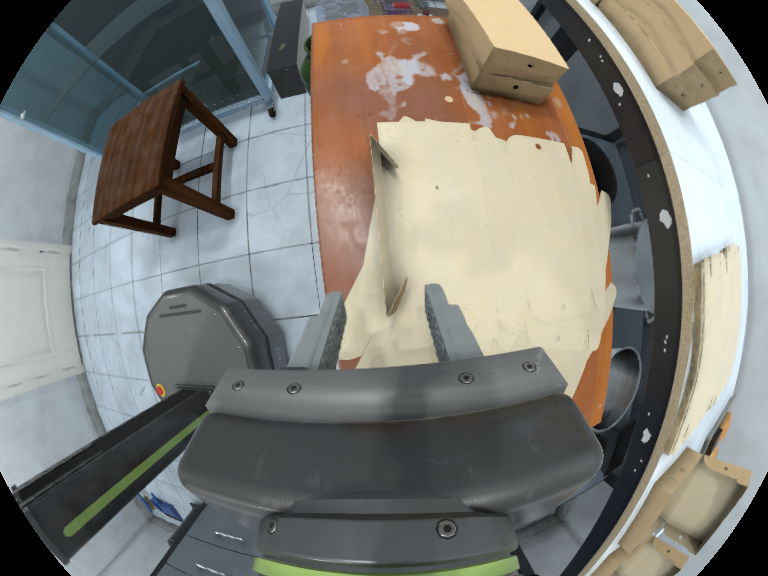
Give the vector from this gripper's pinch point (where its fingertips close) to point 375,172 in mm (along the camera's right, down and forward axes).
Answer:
(-9, -122, 70)

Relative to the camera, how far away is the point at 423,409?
5.9 cm

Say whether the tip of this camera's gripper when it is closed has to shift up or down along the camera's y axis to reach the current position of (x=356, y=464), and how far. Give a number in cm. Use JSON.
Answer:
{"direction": "down", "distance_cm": 2.9}

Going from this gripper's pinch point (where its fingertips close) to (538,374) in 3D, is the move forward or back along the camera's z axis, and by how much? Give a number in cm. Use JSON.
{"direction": "back", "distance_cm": 10.1}

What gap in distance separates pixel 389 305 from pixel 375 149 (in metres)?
0.16

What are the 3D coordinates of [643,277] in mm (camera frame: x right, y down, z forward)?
(594, -24, 371)

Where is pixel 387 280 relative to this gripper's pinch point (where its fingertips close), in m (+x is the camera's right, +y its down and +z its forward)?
(0.003, -0.016, 0.082)

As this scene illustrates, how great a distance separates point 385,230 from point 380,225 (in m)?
0.02

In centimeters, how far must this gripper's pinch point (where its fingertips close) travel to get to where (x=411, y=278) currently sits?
11.3

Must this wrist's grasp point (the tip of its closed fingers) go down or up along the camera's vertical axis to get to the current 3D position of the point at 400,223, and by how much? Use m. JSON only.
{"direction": "up", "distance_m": 0.078}

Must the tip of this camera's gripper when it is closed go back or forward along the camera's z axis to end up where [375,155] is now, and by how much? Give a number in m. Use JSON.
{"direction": "forward", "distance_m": 0.077}

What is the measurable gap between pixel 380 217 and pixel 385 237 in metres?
0.02

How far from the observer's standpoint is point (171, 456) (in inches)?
13.88

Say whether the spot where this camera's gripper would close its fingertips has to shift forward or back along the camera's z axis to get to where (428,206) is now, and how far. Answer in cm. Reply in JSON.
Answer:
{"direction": "forward", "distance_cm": 10.6}

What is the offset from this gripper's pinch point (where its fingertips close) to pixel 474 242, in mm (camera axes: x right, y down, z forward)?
(101, -60, 109)

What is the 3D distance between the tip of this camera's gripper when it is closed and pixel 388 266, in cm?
9.7

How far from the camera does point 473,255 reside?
27.3 centimetres

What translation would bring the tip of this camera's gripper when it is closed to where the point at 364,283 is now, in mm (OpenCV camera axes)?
(-21, -13, 107)

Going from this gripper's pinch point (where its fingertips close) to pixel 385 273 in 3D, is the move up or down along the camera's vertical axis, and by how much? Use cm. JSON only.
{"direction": "up", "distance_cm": 2.2}

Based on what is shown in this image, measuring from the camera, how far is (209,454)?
45mm
